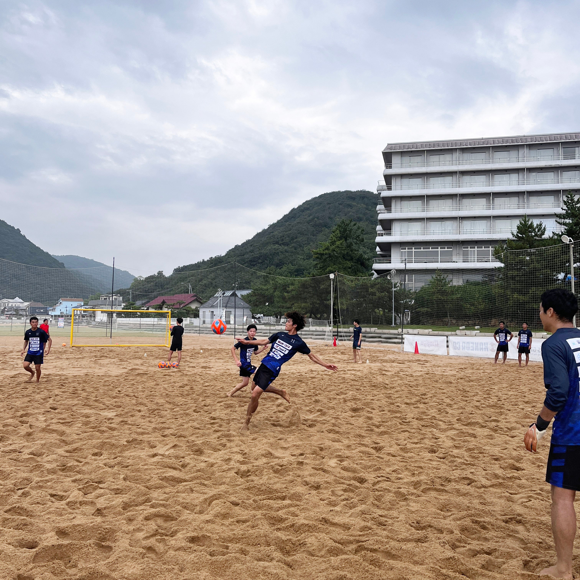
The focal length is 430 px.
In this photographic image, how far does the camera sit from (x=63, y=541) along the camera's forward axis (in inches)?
108

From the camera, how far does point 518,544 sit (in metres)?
2.85

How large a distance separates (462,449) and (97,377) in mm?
8099

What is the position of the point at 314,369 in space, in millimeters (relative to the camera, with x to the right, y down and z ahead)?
(708, 2265, 12266)

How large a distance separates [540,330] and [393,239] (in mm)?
24228

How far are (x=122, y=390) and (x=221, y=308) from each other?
29845 millimetres

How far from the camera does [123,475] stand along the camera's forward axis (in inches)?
154

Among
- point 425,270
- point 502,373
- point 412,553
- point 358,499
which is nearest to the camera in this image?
point 412,553

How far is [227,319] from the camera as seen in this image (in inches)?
1672

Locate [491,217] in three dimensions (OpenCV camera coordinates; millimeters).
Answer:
(21045, -7562, 44969)

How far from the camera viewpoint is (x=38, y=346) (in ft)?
29.9

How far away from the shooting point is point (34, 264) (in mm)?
63750

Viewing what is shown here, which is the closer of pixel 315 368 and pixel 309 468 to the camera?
pixel 309 468

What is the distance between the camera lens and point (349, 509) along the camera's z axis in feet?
10.9

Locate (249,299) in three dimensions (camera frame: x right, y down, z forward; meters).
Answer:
(-3.75, 0.86, 39.84)

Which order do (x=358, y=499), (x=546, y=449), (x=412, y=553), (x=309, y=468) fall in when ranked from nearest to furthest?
(x=412, y=553)
(x=358, y=499)
(x=309, y=468)
(x=546, y=449)

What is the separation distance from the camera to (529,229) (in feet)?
106

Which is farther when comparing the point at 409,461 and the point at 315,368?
the point at 315,368

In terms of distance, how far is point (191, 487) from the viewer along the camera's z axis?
369 centimetres

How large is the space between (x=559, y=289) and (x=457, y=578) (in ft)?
5.86

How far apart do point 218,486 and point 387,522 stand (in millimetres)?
1470

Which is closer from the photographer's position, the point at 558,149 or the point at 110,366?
the point at 110,366

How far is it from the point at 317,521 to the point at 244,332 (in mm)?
27637
